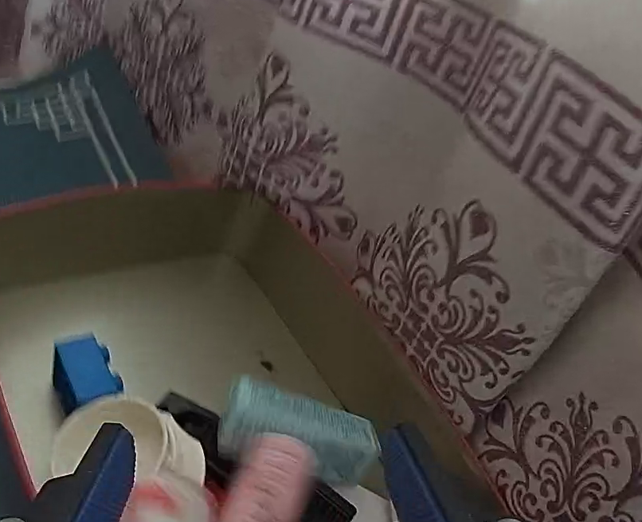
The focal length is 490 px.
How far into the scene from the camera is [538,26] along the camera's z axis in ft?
0.52

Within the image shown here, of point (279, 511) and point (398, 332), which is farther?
point (398, 332)

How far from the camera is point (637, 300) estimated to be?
160mm

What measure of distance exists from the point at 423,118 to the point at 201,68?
185 mm

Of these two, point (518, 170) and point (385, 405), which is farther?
point (385, 405)

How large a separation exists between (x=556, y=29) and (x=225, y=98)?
0.769 feet

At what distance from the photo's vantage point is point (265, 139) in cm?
27.5

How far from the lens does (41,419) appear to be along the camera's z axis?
186 mm

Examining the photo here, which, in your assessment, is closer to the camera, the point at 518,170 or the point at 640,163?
the point at 640,163

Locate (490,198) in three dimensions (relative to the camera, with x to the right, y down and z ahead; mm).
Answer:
(67, -25, 183)

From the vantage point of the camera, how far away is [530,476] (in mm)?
193

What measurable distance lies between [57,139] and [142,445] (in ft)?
0.92

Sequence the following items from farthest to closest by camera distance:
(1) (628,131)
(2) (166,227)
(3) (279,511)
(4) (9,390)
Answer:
(2) (166,227), (4) (9,390), (3) (279,511), (1) (628,131)

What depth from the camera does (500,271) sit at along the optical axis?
18.6 cm

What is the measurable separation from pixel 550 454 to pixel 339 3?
0.751 feet

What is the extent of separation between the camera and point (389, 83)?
0.767 ft

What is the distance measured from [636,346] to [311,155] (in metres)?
0.19

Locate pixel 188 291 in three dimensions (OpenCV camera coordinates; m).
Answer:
(-0.080, 0.018, 0.287)

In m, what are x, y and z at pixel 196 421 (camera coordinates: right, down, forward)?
(-0.054, 0.070, 0.203)

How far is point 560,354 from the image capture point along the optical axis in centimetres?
18.9

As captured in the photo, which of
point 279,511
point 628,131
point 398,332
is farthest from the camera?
point 398,332

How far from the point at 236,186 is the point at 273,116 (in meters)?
0.05

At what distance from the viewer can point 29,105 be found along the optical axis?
35.4cm
